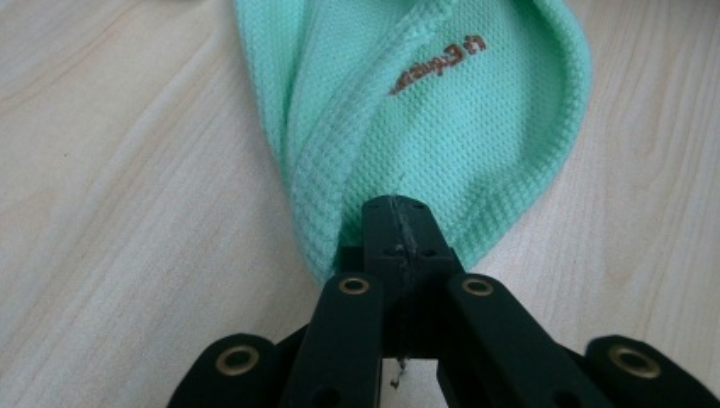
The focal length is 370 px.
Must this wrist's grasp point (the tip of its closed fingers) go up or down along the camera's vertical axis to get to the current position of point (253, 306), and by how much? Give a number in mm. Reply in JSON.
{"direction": "down", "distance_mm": 22}

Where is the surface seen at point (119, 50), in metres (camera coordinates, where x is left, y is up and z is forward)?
(0.081, 0.052, 0.123)

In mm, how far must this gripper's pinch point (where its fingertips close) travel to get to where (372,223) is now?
26

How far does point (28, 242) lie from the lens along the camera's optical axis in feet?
0.333

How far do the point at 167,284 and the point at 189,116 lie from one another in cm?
5.3

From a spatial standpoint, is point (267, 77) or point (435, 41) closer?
point (267, 77)

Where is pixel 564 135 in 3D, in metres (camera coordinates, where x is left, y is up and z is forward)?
(-0.063, 0.021, 0.113)

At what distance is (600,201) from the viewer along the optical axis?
13.0cm

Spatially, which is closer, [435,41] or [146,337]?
[146,337]

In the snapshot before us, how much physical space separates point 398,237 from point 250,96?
0.070m

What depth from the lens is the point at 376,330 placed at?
5.8 cm

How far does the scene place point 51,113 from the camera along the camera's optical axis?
113 mm

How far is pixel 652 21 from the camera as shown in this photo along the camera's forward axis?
6.29 inches

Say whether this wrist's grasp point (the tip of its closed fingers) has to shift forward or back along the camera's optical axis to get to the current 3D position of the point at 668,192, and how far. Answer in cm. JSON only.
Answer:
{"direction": "forward", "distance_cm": 2.1}

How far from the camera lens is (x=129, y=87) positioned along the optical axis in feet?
0.391

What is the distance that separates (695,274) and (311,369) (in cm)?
14.3

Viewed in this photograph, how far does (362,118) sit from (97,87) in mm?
88

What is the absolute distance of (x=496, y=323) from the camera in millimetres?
60

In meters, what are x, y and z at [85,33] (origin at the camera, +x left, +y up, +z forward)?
(0.092, 0.058, 0.123)

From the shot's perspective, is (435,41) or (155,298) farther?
(435,41)

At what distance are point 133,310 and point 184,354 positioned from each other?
0.019m

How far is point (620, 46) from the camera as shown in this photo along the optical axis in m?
0.153

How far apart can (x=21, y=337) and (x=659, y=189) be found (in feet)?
0.674

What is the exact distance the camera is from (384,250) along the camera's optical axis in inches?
3.07

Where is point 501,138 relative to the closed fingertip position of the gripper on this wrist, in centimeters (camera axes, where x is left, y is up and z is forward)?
(-3.4, 2.8, 0.1)
